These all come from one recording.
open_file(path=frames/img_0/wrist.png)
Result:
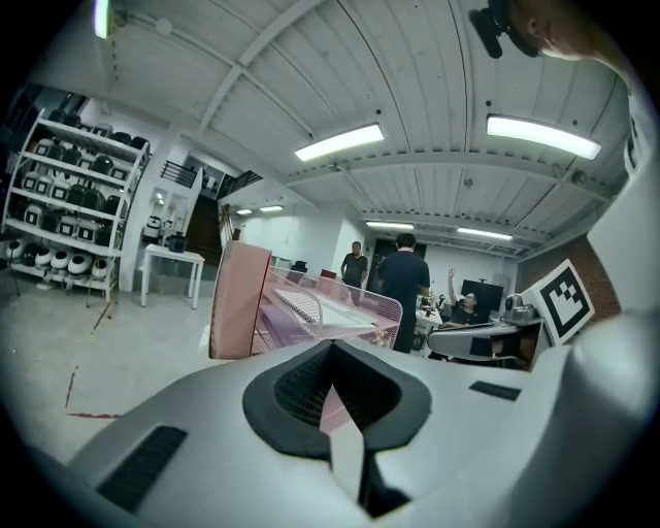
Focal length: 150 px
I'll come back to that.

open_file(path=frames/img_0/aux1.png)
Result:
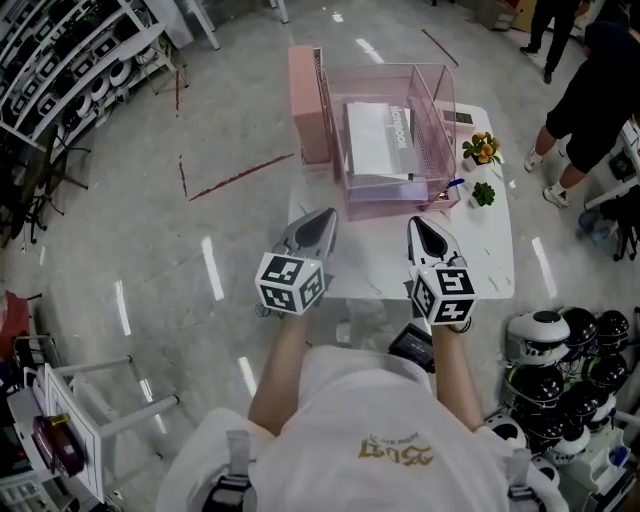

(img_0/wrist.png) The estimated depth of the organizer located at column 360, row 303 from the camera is 0.40 m.
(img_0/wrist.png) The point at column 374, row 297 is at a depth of 0.37 m.
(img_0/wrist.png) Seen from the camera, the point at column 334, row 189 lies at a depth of 3.40 m.
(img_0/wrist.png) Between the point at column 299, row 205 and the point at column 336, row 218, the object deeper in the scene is the point at column 299, row 205.
